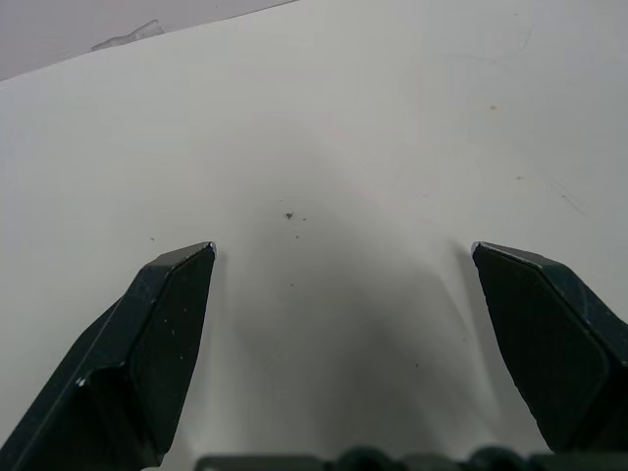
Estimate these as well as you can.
Distance (point (453,233), point (279,287)) (centimetres):
5.7
point (294,222) vs point (279,397) depth delta (centimetres):
3.1
point (167,327) depth from viewpoint (centimetres):
7.0
measured depth of point (279,287) (centimetres):
11.1
